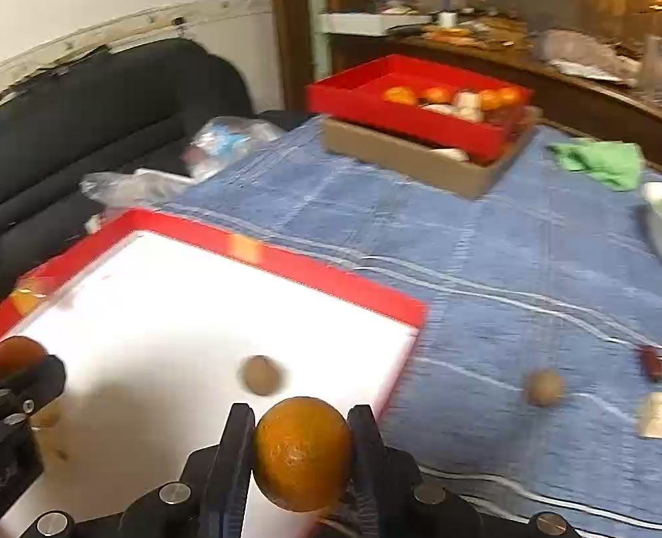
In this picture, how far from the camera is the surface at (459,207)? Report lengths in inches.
15.3 in
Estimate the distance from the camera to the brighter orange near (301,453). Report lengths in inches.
3.8 in
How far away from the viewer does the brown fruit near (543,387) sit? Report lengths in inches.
8.1 in
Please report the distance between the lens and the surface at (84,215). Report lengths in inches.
35.0 in
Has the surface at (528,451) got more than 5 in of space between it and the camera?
yes
